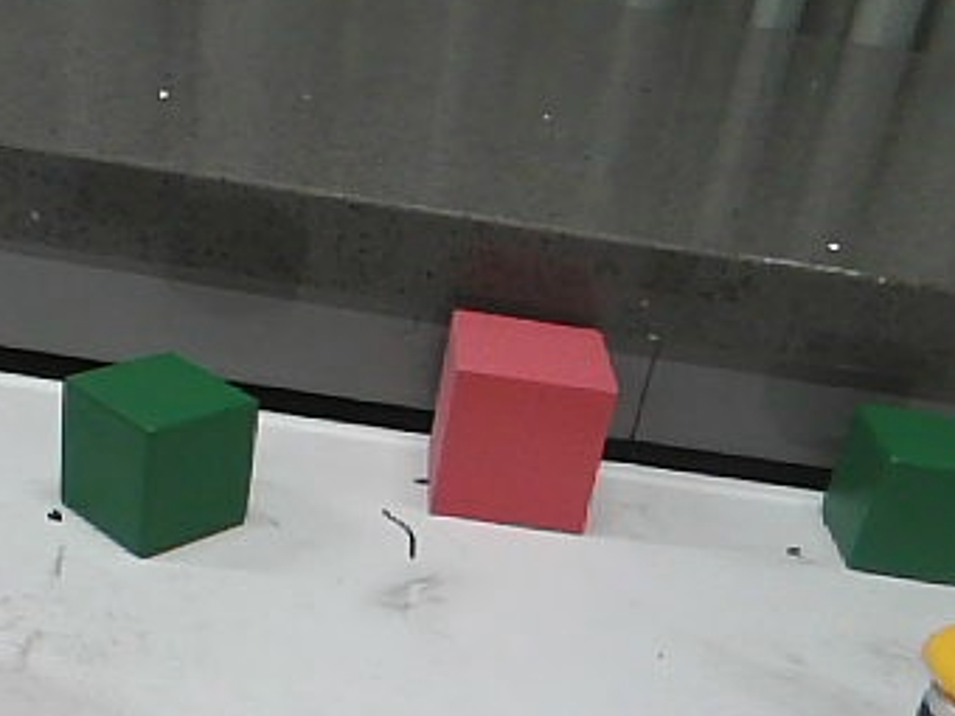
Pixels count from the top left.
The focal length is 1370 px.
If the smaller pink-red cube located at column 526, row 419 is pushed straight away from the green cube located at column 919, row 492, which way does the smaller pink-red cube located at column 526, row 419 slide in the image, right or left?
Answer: left
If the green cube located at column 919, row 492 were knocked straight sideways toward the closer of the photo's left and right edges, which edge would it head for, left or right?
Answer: right
